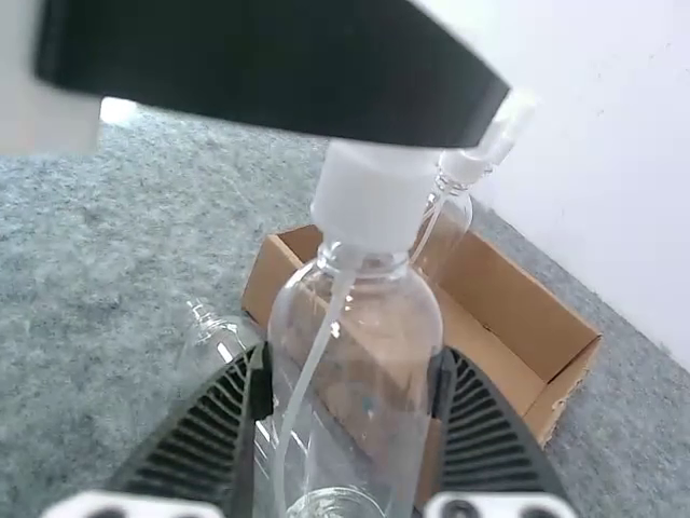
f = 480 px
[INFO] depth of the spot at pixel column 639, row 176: 16 inches
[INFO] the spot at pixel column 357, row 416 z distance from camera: 5 inches
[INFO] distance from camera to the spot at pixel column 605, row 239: 18 inches
